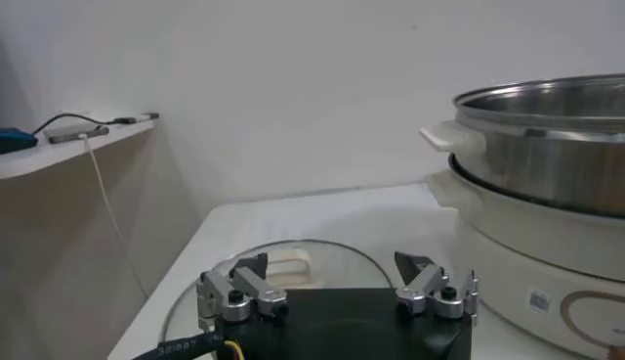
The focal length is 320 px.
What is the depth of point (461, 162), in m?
0.35
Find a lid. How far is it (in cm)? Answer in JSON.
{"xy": [348, 271], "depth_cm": 45.5}
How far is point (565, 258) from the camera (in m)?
0.26
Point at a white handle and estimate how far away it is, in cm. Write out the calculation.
Pixel: (450, 136)
Edges: (423, 137), (483, 137)
Size in pixels = 483 - 423 = 60 px
True size ≈ 6.1 cm
Depth = focal length · true size / size in pixels = 320 · 6.1 / 60 = 32.5 cm
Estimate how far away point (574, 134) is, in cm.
23.2
